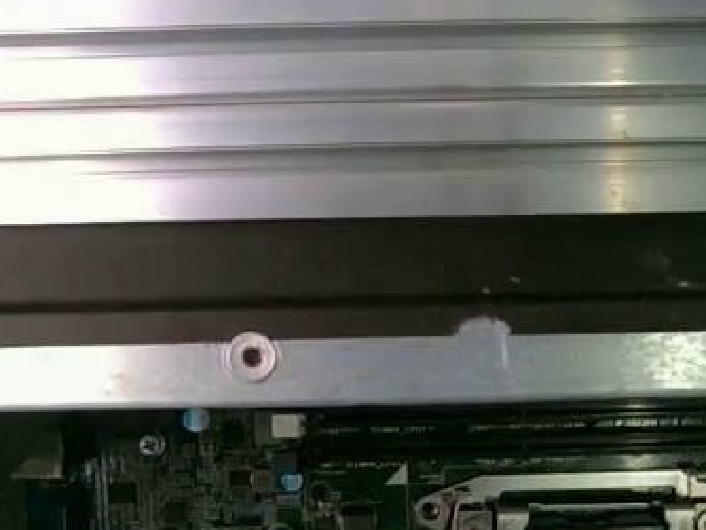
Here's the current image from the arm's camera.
Question: Distance from camera: which is greater, the point at (x=88, y=310) or the point at (x=610, y=510)?
Answer: The point at (x=610, y=510)

Question: Distance from camera: which is greater, the point at (x=519, y=435) or the point at (x=621, y=312)?
Answer: The point at (x=519, y=435)

Question: Along the viewing direction, how far away is the point at (x=222, y=57) (m)?
Answer: ~0.251 m

Question: Kindly provide the distance between the point at (x=519, y=435) and the point at (x=14, y=128). [m]
Answer: ~0.191 m

